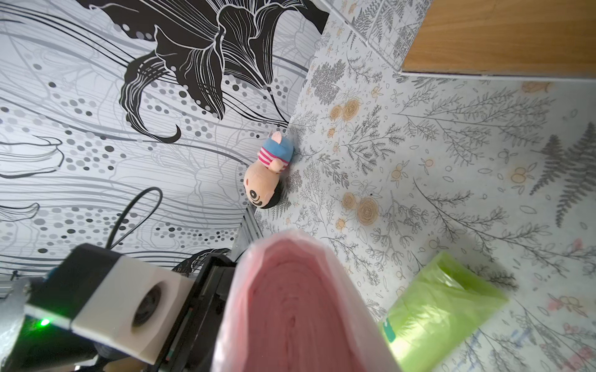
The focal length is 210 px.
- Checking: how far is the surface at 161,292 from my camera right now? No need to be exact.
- about 0.12 m
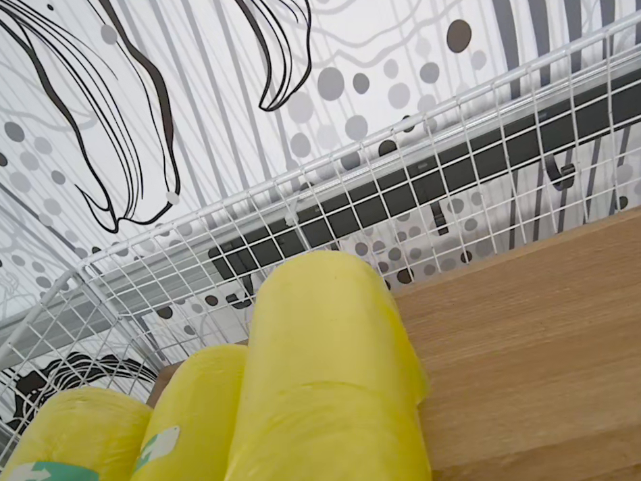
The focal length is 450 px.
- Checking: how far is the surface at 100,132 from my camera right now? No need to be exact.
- about 0.32 m
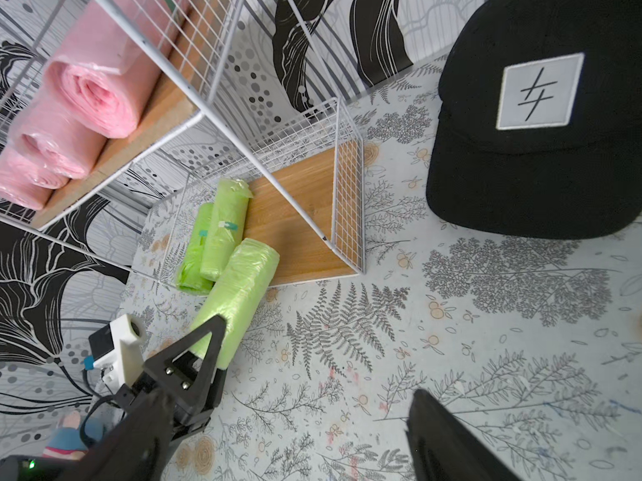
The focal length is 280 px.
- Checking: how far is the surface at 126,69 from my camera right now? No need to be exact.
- about 0.15 m
